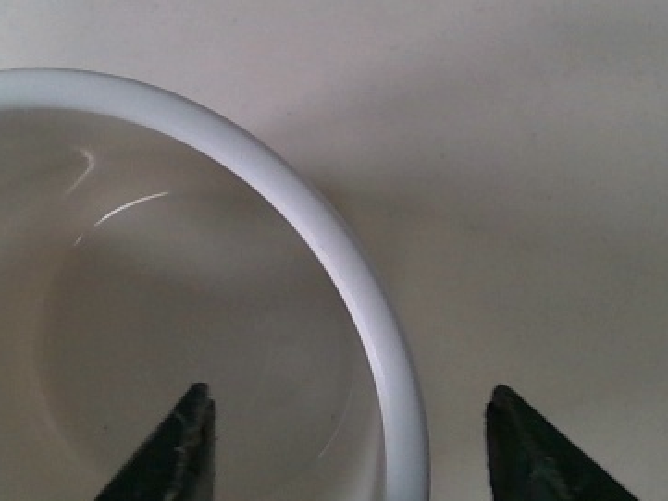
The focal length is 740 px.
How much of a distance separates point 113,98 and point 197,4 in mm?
97

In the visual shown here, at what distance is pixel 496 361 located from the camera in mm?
169

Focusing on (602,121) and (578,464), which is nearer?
(578,464)

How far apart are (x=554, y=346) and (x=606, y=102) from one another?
56 mm

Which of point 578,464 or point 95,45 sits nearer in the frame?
point 578,464

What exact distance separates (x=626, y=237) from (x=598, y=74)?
0.04 meters

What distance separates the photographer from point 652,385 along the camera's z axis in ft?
0.55

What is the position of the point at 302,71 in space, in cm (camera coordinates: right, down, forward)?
(-0.8, -4.2, 17.1)

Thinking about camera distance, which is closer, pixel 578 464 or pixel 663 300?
pixel 578 464

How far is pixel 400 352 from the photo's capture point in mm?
83

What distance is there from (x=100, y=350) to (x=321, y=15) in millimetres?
94

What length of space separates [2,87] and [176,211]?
8.8cm

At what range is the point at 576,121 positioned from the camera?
16.8 centimetres

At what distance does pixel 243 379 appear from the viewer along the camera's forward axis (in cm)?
17.0

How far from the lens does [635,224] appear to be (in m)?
0.17

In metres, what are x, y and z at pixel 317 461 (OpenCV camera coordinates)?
(-0.004, 0.048, 0.168)

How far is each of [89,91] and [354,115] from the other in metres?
0.09

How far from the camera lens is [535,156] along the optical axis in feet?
0.55

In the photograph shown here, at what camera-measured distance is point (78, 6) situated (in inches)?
6.87

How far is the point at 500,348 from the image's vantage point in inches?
6.67

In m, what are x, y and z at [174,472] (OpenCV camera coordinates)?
(-0.017, 0.024, 0.078)
